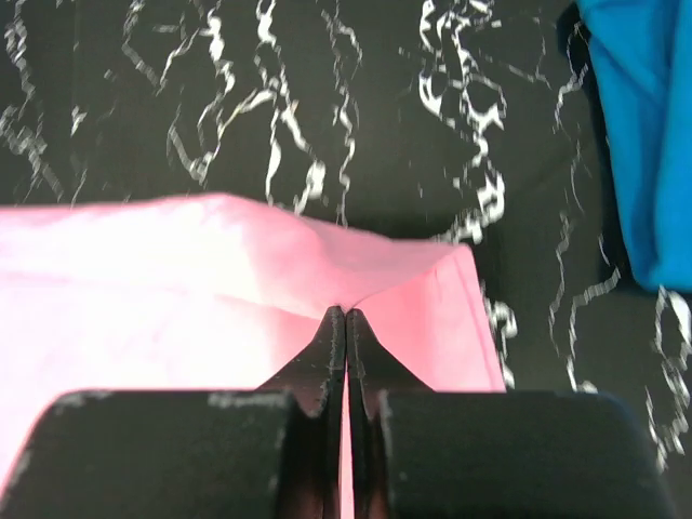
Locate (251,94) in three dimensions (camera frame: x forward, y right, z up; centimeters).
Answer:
(26.6, -6.2, 10.7)

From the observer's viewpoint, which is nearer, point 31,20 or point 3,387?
point 3,387

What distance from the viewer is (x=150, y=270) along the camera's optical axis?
24.2cm

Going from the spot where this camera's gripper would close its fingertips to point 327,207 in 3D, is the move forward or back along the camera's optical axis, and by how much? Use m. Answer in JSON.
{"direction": "forward", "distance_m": 0.105}

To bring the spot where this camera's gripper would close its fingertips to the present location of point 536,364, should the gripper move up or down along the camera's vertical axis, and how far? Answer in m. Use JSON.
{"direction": "down", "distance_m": 0.037}

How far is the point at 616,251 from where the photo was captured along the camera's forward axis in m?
0.245

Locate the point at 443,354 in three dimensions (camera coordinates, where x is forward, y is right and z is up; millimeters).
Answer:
(233, 51, -50)

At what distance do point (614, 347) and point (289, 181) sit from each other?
21.2 cm

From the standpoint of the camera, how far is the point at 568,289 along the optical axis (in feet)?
0.798

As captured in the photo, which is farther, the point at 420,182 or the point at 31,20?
the point at 31,20

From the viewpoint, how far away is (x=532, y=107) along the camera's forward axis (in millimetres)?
259

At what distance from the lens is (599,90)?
0.252m

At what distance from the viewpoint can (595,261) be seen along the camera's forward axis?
0.803ft

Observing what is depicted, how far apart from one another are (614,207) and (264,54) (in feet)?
0.772

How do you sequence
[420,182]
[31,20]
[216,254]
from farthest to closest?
[31,20], [420,182], [216,254]

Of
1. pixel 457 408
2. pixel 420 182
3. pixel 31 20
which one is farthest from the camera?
pixel 31 20

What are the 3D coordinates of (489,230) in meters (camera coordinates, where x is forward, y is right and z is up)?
(0.249, 0.082, 0.020)

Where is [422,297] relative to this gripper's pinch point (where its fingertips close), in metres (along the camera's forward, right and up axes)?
(0.090, 0.042, 0.000)

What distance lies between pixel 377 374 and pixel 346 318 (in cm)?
4.8

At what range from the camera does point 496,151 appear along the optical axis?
0.256 m

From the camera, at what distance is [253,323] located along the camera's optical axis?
0.786 ft

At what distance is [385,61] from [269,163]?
0.098 metres

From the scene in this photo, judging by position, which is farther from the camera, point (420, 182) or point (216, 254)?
point (420, 182)

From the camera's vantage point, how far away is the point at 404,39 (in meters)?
0.268

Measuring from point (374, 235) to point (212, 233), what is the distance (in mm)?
92

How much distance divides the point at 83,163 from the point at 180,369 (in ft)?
0.472

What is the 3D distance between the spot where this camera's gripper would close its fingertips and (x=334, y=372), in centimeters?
5.9
